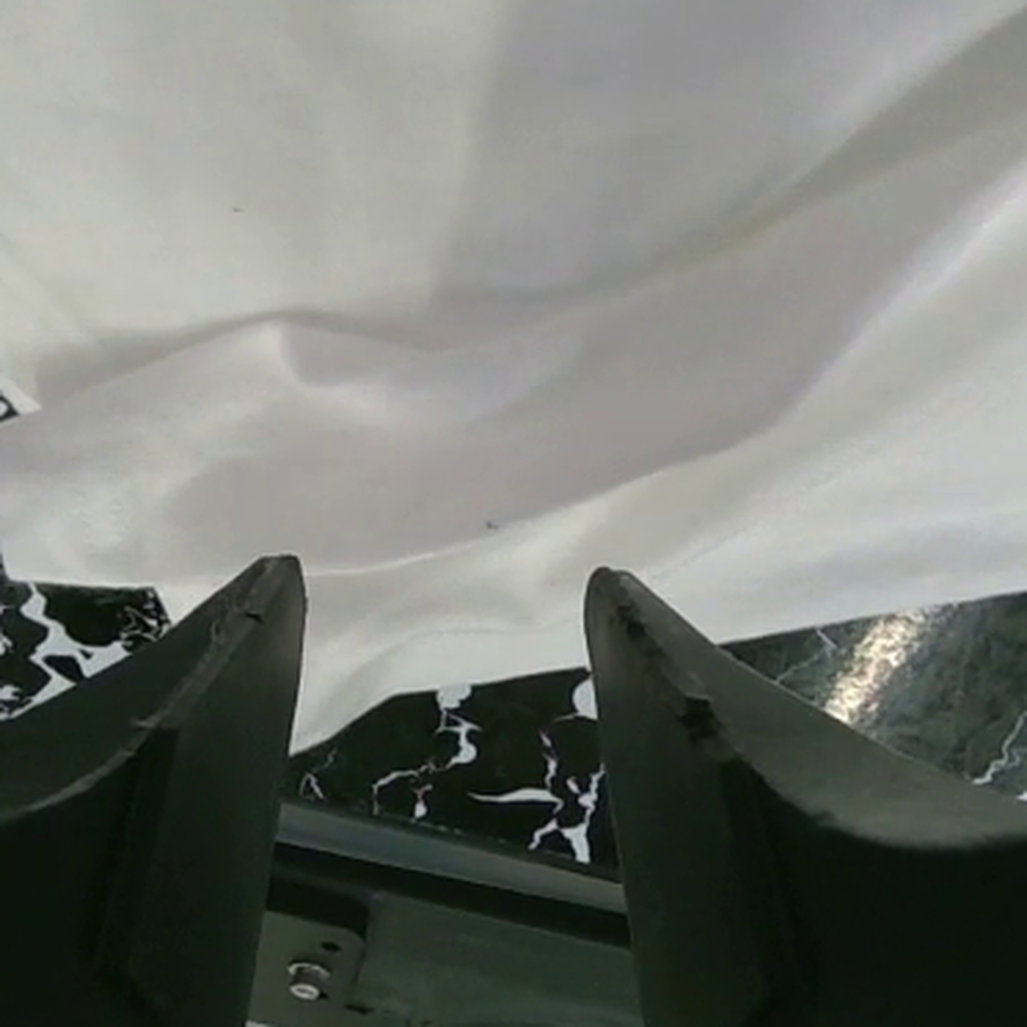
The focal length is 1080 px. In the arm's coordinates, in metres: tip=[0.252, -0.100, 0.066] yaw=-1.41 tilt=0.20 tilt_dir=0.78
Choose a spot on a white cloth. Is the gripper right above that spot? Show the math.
White cloth: at (775, 196)
Where the gripper would land: (485, 366)
Error right in the image ≈ 0.043 m
Error up in the image ≈ 0.038 m
Image right, in the arm's axes = (cos(yaw), sin(yaw)) = (cos(-1.41), sin(-1.41)) = (0.160, -0.987)
Image up, in the arm's axes = (-sin(yaw), cos(yaw)) = (0.987, 0.160)
Move = error right · image right + error up · image up = 0.043 · (0.160, -0.987) + 0.038 · (0.987, 0.160) = (0.044, -0.036) m
Target = tip + move = (0.252, -0.100) + (0.044, -0.036) = (0.296, -0.136) m
Length of the move = √(0.044² + (-0.036)²) = 0.057 m
Lined up (within 0.02 m)? 0.057 ≥ 0.02, so no
